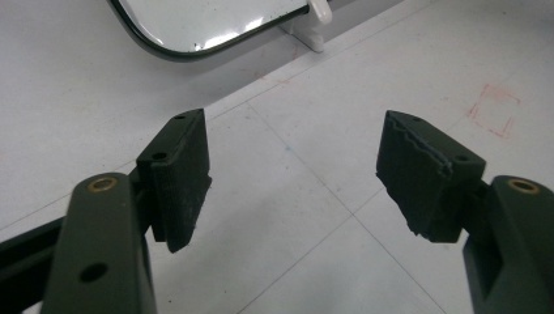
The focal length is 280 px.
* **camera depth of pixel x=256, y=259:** 13 centimeters
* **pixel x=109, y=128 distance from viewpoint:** 16 centimeters
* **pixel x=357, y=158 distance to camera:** 16 centimeters
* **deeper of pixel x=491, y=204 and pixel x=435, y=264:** pixel x=435, y=264
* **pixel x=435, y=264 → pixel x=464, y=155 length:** 8 centimeters
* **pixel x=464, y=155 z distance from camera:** 8 centimeters
